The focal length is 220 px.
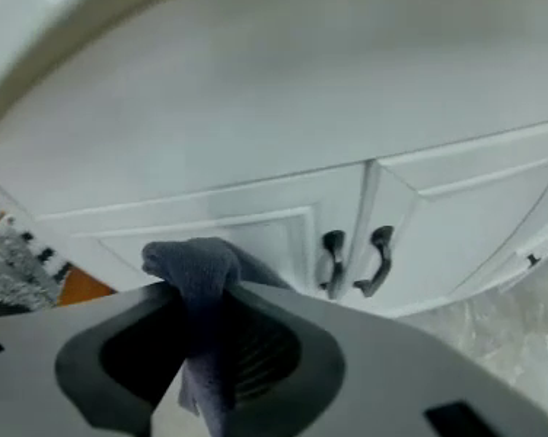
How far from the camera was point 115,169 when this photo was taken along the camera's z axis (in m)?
0.102

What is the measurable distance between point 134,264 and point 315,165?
0.720 ft

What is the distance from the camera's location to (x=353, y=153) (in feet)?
0.360

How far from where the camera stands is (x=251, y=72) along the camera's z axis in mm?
71

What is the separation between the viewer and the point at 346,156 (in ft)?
0.365

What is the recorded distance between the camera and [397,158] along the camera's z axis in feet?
0.379

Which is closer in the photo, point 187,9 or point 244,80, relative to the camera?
point 187,9

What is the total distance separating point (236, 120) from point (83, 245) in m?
0.221

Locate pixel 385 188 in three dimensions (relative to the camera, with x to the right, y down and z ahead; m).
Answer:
(0.069, -0.016, 0.135)

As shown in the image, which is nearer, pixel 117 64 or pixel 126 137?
pixel 117 64

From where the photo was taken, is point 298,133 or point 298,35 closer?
point 298,35

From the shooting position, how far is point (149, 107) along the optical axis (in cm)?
7.5

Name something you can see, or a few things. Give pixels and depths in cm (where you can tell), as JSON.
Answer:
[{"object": "dark handles", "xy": [384, 248], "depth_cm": 17.9}, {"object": "sink cabinet", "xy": [471, 187]}]

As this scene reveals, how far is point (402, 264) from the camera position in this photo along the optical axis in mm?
236

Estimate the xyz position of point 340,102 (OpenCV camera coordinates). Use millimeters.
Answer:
(30, -46, 85)

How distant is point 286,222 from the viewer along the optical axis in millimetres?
157

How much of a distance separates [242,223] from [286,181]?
5.0 cm

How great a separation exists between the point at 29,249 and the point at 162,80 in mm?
611
